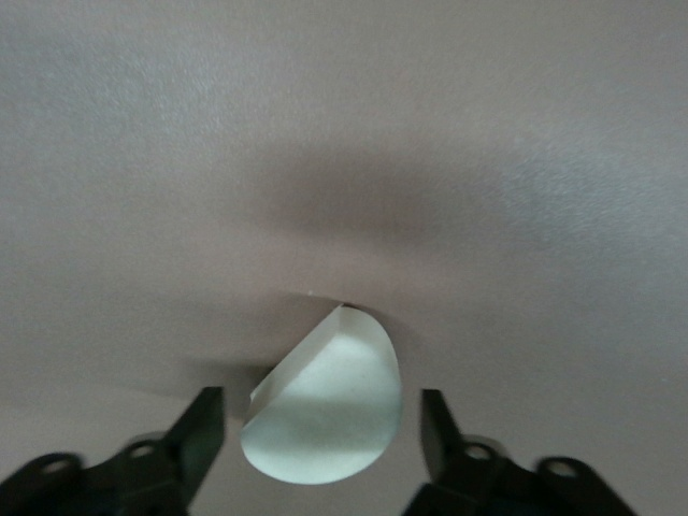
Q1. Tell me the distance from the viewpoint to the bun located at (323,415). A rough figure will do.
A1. 14cm.

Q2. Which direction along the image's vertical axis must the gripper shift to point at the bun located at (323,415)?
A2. Up.

